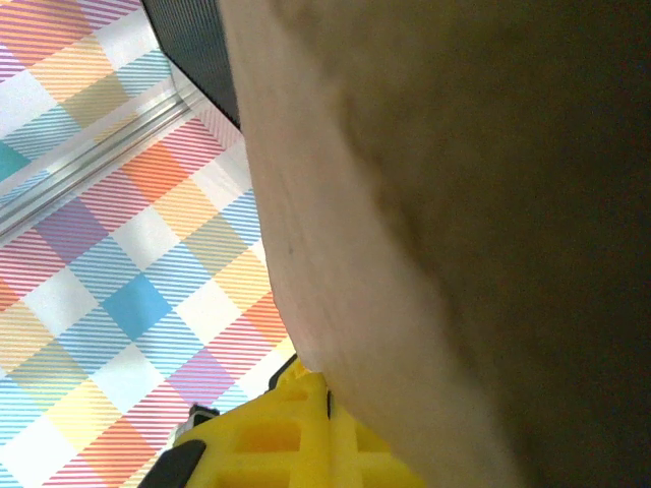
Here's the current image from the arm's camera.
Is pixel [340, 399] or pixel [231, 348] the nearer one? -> Pixel [340, 399].
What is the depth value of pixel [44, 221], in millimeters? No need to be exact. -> 686mm.
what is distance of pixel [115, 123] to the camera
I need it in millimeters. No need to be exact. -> 675mm.
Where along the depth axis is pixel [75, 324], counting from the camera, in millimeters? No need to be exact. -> 678mm.
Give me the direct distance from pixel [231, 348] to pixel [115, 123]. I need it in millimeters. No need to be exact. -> 440mm.
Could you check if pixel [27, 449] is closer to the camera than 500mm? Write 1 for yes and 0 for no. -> 0
